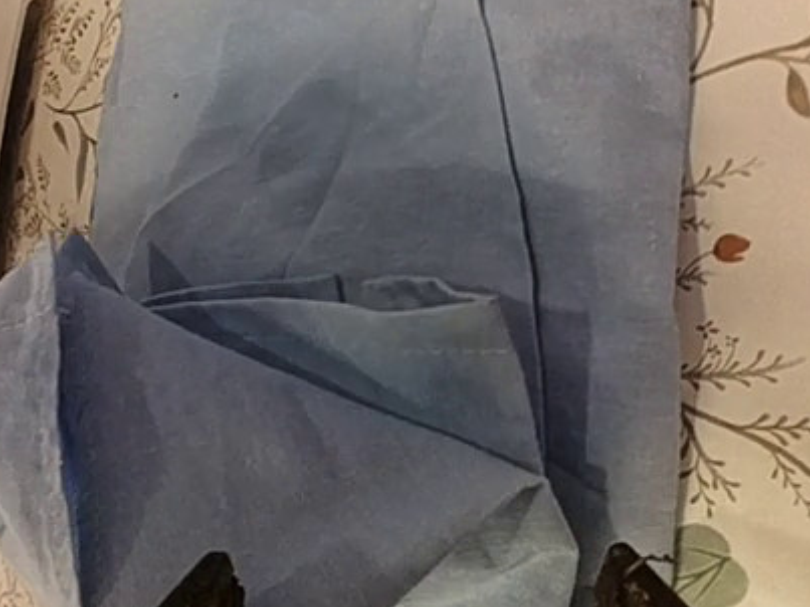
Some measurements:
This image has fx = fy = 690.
shift to point the fingers at the cloth at 396,89 = left by 3 millimeters, up by 49 millimeters
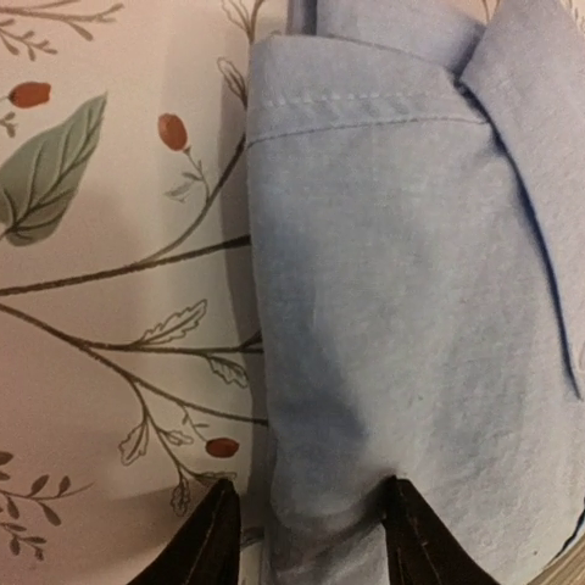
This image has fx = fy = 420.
shift to point the fingers at the blue cloth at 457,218 = right by 30 millimeters, up by 65 millimeters
